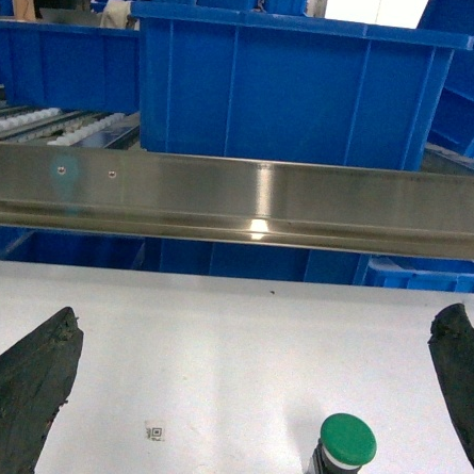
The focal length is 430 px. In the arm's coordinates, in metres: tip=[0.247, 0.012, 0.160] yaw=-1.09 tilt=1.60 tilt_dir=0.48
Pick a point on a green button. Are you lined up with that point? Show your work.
Green button: pixel (344, 443)
Spot straight below the gripper: below the image
Offset right in the image: about 0.081 m
Offset up in the image: about 0.100 m
Image right, in the arm's axes = (cos(yaw), sin(yaw)) = (cos(-1.09), sin(-1.09)) = (0.462, -0.887)
Image up, in the arm's axes = (-sin(yaw), cos(yaw)) = (0.887, 0.462)
Move = offset right * image right + offset up * image up = 0.081 * (0.462, -0.887) + 0.100 * (0.887, 0.462) = (0.126, -0.026) m
New position = tip + move = (0.247, 0.012) + (0.126, -0.026) = (0.373, -0.014) m
Distance to move = sqrt(0.126^2 + (-0.026)^2) = 0.129 m
Lined up (within 0.02 m)? 0.129 >= 0.02, so no
